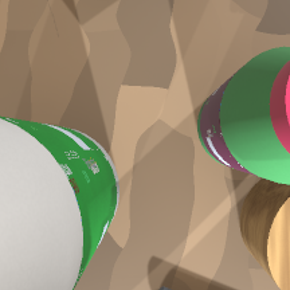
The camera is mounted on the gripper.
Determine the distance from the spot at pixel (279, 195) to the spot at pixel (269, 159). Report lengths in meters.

0.062 m

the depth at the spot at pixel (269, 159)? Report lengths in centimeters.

11.4 cm

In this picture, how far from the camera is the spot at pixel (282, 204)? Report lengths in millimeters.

160 mm

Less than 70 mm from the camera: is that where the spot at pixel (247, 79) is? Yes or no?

no

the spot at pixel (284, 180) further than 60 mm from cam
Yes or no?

yes

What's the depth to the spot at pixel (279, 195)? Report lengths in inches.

6.7 in

